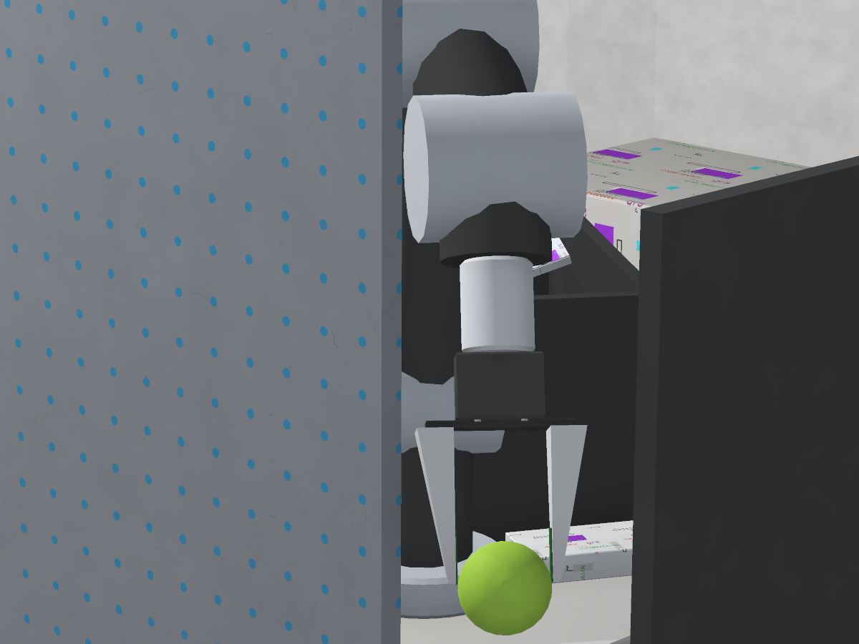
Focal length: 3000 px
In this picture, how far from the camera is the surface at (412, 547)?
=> Depth: 8.1 ft.
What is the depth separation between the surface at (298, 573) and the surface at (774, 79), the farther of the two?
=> The gap is 10.3 ft.
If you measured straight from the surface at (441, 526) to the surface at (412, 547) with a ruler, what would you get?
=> They're about 1.0 ft apart.
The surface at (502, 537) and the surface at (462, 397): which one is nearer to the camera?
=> Going with the surface at (462, 397).
